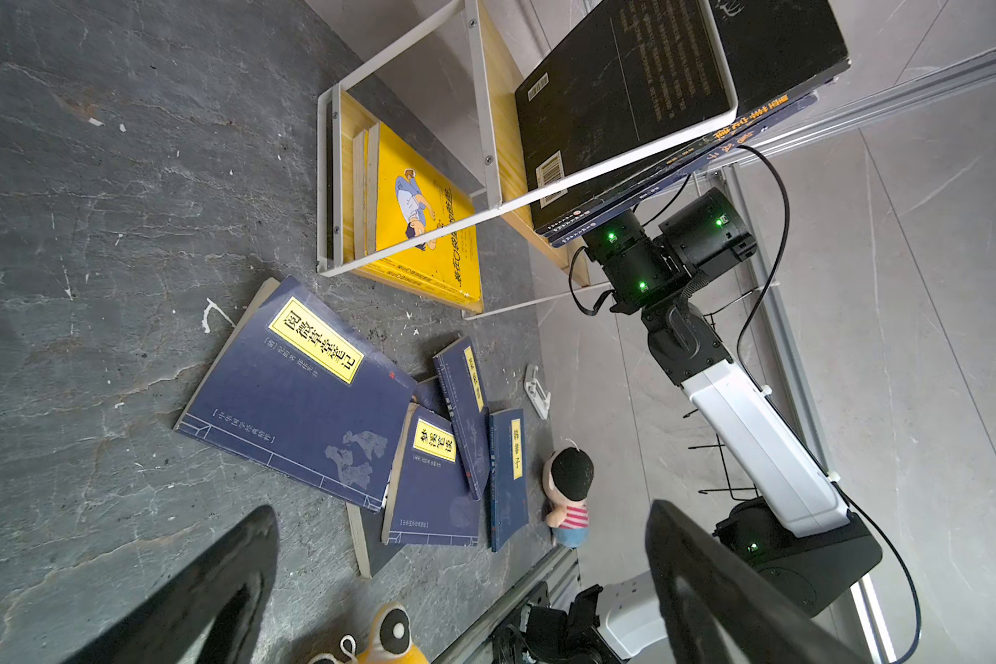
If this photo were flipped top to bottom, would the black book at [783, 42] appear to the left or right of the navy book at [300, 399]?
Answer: right
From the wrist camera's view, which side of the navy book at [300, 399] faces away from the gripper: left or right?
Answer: left
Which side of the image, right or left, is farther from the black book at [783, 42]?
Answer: left
